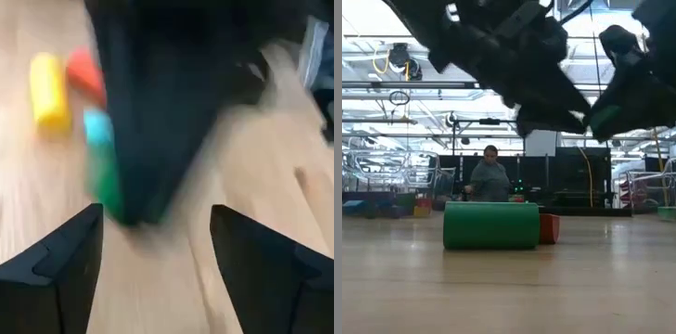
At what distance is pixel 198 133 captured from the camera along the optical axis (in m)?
0.095

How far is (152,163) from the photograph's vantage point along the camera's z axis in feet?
0.310

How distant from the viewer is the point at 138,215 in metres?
0.098

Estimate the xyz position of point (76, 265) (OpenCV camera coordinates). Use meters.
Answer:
(-0.021, 0.022, 0.066)

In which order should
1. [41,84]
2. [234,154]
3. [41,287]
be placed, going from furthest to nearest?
1. [234,154]
2. [41,84]
3. [41,287]

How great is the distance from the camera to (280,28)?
88 millimetres

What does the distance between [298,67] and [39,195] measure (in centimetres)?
40.2

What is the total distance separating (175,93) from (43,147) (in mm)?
179

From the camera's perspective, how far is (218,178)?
29.0 centimetres

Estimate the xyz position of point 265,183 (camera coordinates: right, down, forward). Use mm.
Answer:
(95, 16, 309)

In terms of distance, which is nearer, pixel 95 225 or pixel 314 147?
pixel 95 225

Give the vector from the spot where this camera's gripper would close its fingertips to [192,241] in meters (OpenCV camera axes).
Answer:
(0.023, 0.040, 0.135)

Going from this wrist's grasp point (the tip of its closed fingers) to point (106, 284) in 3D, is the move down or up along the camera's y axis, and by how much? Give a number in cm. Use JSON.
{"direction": "down", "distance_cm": 6.0}

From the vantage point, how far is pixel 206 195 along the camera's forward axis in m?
0.274

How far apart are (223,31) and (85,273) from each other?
0.075 metres

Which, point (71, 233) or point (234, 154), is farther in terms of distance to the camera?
point (234, 154)

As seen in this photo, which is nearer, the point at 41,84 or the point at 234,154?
the point at 41,84

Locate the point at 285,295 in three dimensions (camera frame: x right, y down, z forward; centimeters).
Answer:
(2.5, 2.7, 6.7)

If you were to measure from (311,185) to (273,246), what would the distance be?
0.934 feet

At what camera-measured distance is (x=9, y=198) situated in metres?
0.204

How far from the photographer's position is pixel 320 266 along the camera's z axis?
6.7 centimetres

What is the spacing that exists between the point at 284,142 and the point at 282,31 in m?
0.284

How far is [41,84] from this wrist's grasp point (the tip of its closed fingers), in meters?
0.185

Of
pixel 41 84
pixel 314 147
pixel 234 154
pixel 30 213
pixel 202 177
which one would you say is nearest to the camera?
pixel 30 213

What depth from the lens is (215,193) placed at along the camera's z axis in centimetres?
27.9

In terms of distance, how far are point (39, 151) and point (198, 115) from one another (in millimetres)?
182

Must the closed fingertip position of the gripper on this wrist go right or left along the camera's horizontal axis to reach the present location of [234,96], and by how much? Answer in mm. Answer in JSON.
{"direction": "right", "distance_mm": 28}
